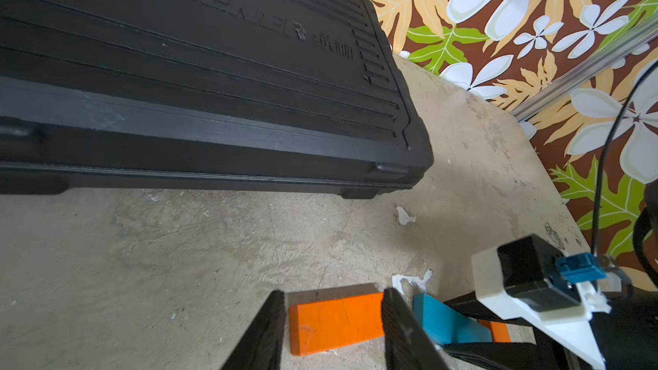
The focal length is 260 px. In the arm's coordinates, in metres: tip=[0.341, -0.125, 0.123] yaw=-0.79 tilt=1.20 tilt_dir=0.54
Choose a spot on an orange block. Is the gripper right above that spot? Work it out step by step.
Orange block: at (335, 324)
Where the gripper would land: (250, 335)
Error right in the picture ≈ 0.057 m
Error up in the picture ≈ 0.008 m
Picture right, in the arm's axes = (cos(yaw), sin(yaw)) = (cos(-0.79), sin(-0.79)) = (0.704, -0.710)
Picture up, in the arm's axes = (-sin(yaw), cos(yaw)) = (0.710, 0.704)
Move = error right · picture right + error up · picture up = 0.057 · (0.704, -0.710) + 0.008 · (0.710, 0.704) = (0.046, -0.035) m
New position = tip + move = (0.341, -0.125) + (0.046, -0.035) = (0.387, -0.160) m
Distance to move = √(0.046² + (-0.035)²) = 0.058 m
Lined up (within 0.02 m)? 0.058 ≥ 0.02, so no
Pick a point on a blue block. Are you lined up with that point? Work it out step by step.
Blue block: at (446, 326)
Where the gripper would land: (250, 335)
Error right in the picture ≈ 0.175 m
Error up in the picture ≈ 0.014 m
Picture right, in the arm's axes = (cos(yaw), sin(yaw)) = (cos(-0.79), sin(-0.79)) = (0.704, -0.710)
Picture up, in the arm's axes = (-sin(yaw), cos(yaw)) = (0.710, 0.704)
Move = error right · picture right + error up · picture up = 0.175 · (0.704, -0.710) + 0.014 · (0.710, 0.704) = (0.133, -0.114) m
New position = tip + move = (0.341, -0.125) + (0.133, -0.114) = (0.474, -0.239) m
Distance to move = √(0.133² + (-0.114)²) = 0.175 m
Lined up (within 0.02 m)? 0.175 ≥ 0.02, so no
